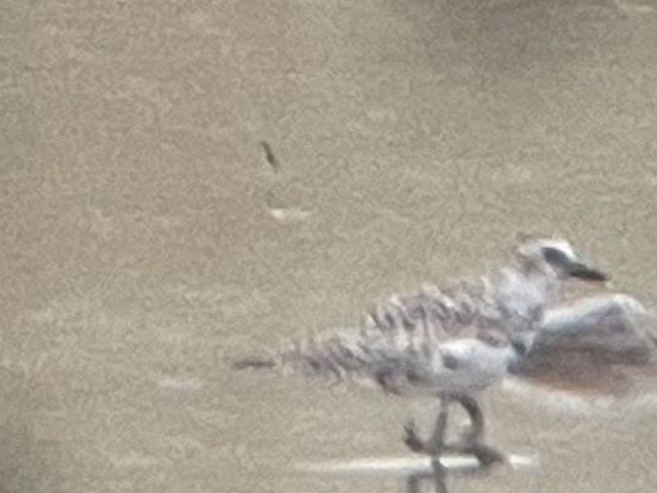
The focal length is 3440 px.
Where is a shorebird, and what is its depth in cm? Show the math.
Position in the image: (444, 339)
Opposite edges: (237, 366), (603, 277)
Apparent size = √((603 - 237)² + (366 - 277)²) = 377 px
Physical size ≈ 26.9 cm
Depth = focal length · physical size / apparent size = 3440 · 26.9 / 377 = 245.5 cm
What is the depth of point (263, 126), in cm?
245.5
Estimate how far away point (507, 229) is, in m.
2.446
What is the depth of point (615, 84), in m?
2.455
